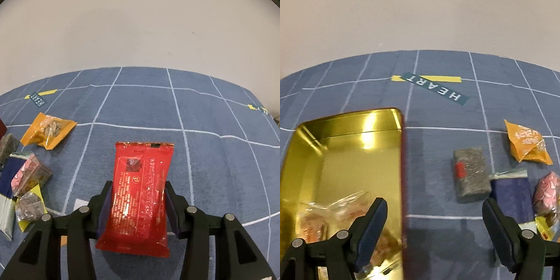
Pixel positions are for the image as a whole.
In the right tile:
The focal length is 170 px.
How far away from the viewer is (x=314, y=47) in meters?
0.370

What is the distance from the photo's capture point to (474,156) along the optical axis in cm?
19.0

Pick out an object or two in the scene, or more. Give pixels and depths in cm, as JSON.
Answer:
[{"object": "gold toffee tin", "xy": [298, 167], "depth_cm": 21.0}]

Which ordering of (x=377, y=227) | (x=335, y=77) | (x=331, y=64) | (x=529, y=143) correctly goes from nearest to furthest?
(x=377, y=227) < (x=529, y=143) < (x=335, y=77) < (x=331, y=64)

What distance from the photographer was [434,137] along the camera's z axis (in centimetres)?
24.1

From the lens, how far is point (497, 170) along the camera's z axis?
205mm

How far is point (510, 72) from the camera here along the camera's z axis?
1.067 ft

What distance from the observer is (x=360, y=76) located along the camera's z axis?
346 millimetres

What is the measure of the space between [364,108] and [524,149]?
26.4 centimetres

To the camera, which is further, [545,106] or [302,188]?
[545,106]

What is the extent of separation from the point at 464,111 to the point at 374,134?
0.476ft

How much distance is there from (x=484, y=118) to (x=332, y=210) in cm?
26.1

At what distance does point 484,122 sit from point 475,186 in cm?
11.7

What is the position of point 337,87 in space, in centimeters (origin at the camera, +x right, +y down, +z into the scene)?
(-18.6, -12.1, 33.5)

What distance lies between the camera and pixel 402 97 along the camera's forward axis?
29.3cm

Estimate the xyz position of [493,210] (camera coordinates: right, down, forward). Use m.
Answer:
(0.043, 0.041, 0.086)

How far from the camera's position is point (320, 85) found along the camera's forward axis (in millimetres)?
353
